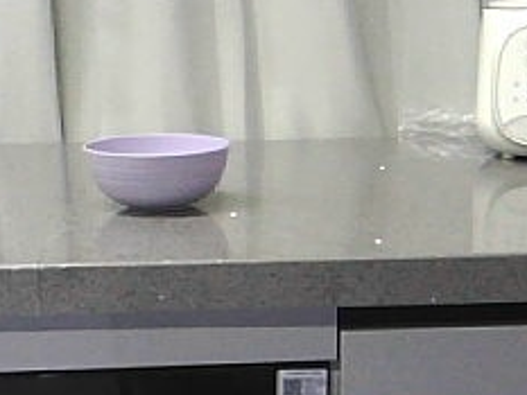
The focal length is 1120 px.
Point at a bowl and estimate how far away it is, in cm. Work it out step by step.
Pixel: (159, 172)
Opposite edges: (93, 172), (220, 172)
Size in the image = 220 - 93 = 127 px
Real size ≈ 11.0 cm
Depth = focal length · real size / size in the image = 1120 · 11.0 / 127 = 97.0 cm
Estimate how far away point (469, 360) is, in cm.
88.8
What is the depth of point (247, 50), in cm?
143.9
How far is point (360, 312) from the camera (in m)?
0.877
